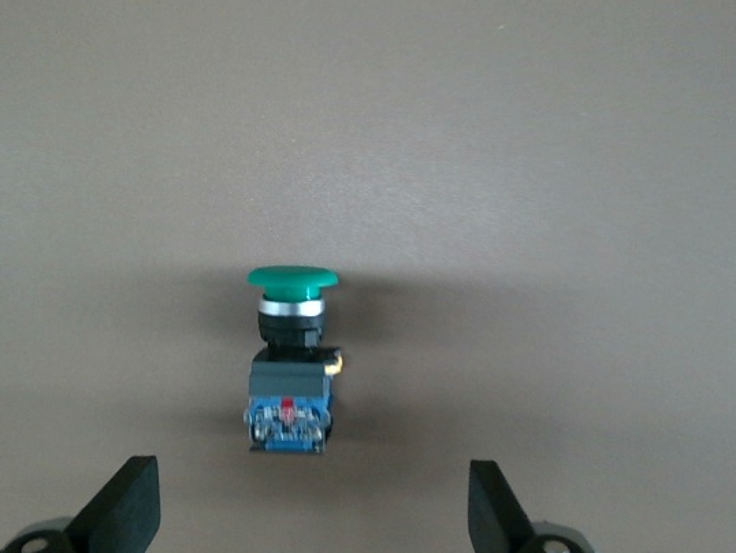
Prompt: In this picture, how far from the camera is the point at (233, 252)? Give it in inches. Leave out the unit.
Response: 9.6

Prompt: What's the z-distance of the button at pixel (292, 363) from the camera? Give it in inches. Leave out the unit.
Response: 8.6

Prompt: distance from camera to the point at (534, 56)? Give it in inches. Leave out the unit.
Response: 9.3

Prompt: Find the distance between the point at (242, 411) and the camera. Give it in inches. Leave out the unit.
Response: 9.8

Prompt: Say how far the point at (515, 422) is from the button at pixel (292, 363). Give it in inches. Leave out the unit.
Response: 4.2

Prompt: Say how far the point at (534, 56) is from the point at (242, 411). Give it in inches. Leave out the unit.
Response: 8.2

